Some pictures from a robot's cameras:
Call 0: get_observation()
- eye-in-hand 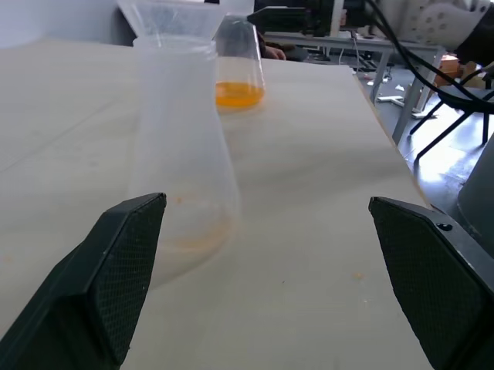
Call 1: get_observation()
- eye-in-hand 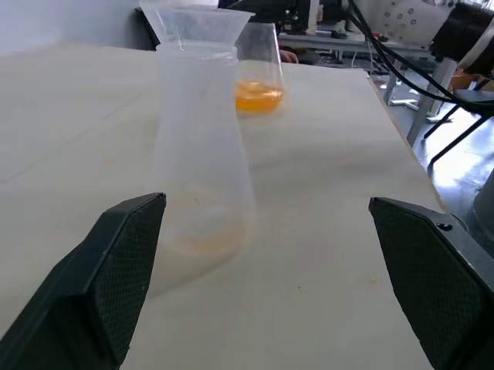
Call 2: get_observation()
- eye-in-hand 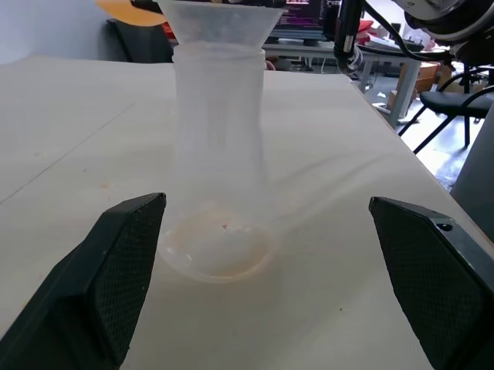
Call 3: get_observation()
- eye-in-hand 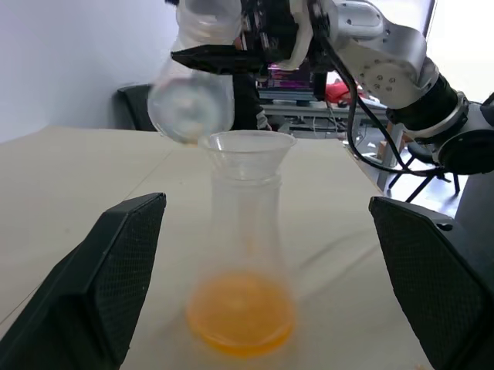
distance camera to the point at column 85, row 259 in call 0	6 cm
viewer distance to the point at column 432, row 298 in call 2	7 cm
